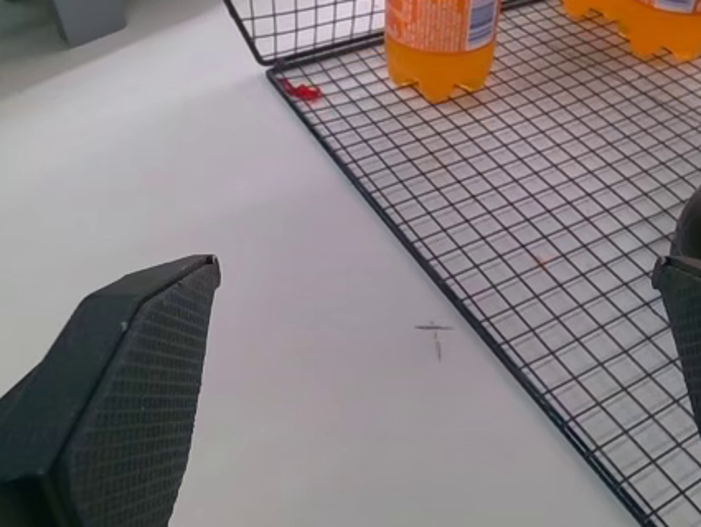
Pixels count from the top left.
### Please determine how far apart the surface at (180, 86) and the surface at (111, 526) are.
Approximately 35.2 cm

### Is the surface at (342, 37) in front of the surface at (111, 526), as seen from the camera?
No

### Need depth of the surface at (617, 308) from the camera.
Approximately 26.2 cm

### How do the surface at (180, 86) and the surface at (432, 496) compare, which is closer to the camera?
The surface at (432, 496)

### Can you tell how far the surface at (221, 53) is from the camera?
Approximately 41.0 cm

### How far back from the lens is the surface at (178, 68)?
Approximately 39.8 cm

